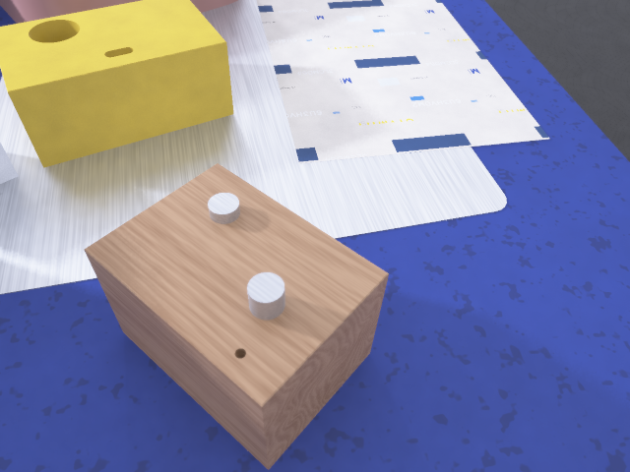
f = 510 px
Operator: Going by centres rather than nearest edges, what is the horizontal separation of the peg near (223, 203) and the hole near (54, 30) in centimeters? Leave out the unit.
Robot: 25
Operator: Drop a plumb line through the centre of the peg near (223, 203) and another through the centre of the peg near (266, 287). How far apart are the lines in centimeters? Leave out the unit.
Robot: 6
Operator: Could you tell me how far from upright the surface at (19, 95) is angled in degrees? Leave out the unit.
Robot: 1
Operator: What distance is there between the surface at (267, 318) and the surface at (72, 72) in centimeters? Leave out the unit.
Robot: 25
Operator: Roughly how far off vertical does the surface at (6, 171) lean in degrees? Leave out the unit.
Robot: 0
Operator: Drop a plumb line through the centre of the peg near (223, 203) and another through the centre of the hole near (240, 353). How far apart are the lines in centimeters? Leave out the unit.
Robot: 8
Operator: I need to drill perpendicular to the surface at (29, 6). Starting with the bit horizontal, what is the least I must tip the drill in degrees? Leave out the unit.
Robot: 1
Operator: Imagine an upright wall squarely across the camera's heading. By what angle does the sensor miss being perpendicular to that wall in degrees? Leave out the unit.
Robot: 42
